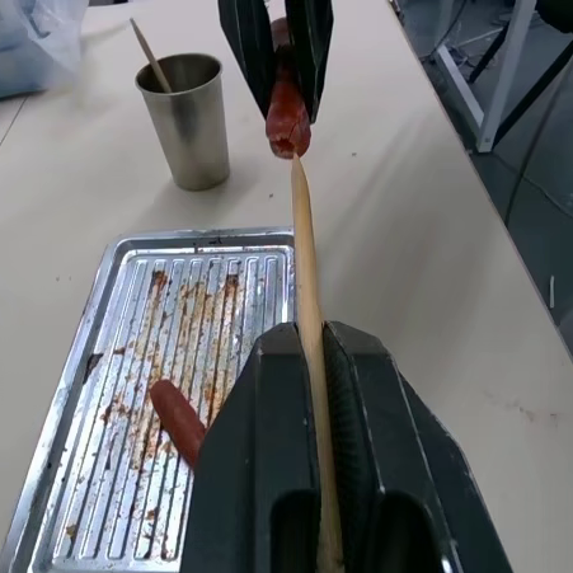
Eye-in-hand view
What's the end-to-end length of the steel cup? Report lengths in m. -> 0.099
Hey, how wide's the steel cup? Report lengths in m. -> 0.050
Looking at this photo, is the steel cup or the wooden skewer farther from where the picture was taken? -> steel cup
